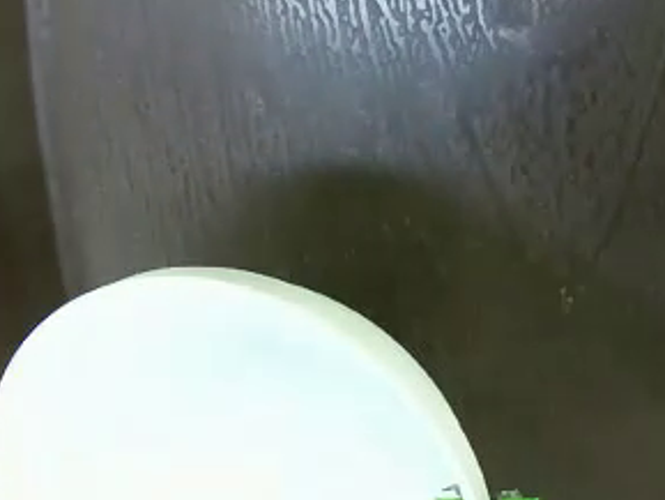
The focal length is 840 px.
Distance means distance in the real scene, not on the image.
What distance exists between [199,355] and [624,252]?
104 mm

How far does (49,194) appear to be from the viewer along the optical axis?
229mm

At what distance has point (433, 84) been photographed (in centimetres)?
19.1

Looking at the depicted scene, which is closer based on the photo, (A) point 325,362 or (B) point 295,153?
(A) point 325,362

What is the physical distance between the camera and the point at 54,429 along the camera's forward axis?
0.578ft

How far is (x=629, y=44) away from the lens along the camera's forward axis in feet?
0.58

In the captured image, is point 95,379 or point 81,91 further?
point 81,91

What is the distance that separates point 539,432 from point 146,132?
0.13m

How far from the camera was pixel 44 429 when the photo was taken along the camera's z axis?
17.6cm

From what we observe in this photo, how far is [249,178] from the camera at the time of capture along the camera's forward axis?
21.1 cm

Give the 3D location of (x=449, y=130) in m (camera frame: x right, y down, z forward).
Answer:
(0.027, -0.028, 0.194)

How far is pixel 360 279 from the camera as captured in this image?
8.45 inches

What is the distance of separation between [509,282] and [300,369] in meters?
0.07

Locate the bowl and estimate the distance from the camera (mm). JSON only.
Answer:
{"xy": [215, 445], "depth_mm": 177}

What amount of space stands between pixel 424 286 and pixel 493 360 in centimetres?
2.7

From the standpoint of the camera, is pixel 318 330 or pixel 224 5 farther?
pixel 224 5

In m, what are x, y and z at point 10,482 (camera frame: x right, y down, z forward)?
(-0.077, 0.052, 0.180)

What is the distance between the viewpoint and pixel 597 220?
193 mm
